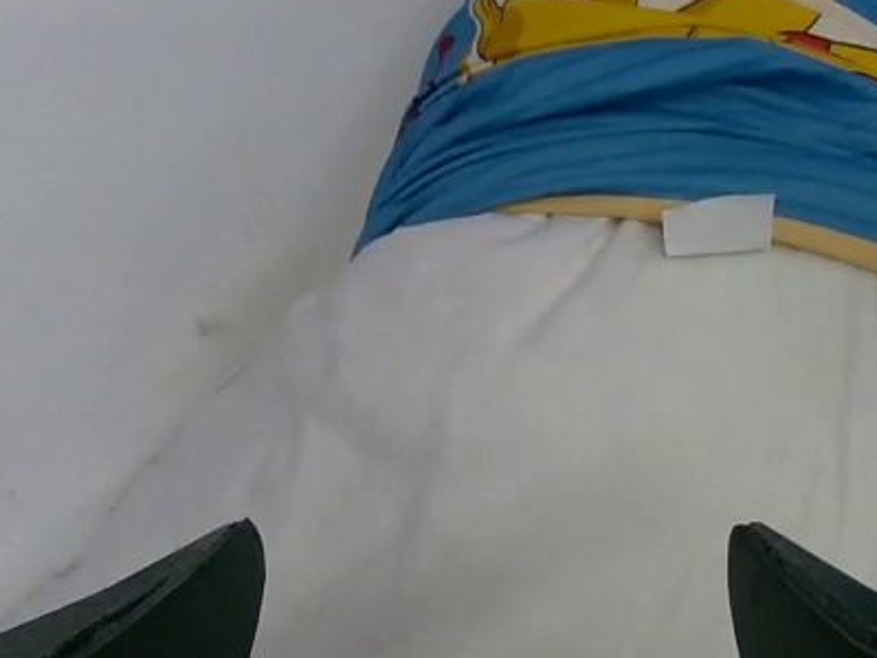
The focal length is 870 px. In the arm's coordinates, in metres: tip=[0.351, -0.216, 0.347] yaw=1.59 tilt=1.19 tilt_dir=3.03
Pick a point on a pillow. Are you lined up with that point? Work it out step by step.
Pillow: at (554, 430)
Where the gripper would land if lowered vertically: (395, 599)
Error right in the image ≈ 0.050 m
Error up in the image ≈ 0.057 m
Image right, in the arm's axes = (cos(yaw), sin(yaw)) = (cos(1.59), sin(1.59)) = (-0.019, 1.000)
Image up, in the arm's axes = (-sin(yaw), cos(yaw)) = (-1.000, -0.019)
Move = error right × image right + error up × image up = 0.050 × (-0.019, 1.000) + 0.057 × (-1.000, -0.019) = (-0.058, 0.049) m
New position = tip + move = (0.351, -0.216) + (-0.058, 0.049) = (0.293, -0.167) m
Distance to move = √((-0.058)² + 0.049²) = 0.076 m
Lined up (within 0.02 m)? 0.076 ≥ 0.02, so no
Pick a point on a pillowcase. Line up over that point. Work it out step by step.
Pillowcase: at (774, 122)
Where the gripper would land if lowered vertically: (395, 599)
Error right in the image ≈ 0.137 m
Error up in the image ≈ 0.186 m
Image right, in the arm's axes = (cos(yaw), sin(yaw)) = (cos(1.59), sin(1.59)) = (-0.019, 1.000)
Image up, in the arm's axes = (-sin(yaw), cos(yaw)) = (-1.000, -0.019)
Move = error right × image right + error up × image up = 0.137 × (-0.019, 1.000) + 0.186 × (-1.000, -0.019) = (-0.189, 0.133) m
New position = tip + move = (0.351, -0.216) + (-0.189, 0.133) = (0.162, -0.083) m
Distance to move = √((-0.189)² + 0.133²) = 0.231 m
Already lined up (within 0.02 m)? 0.231 ≥ 0.02, so no
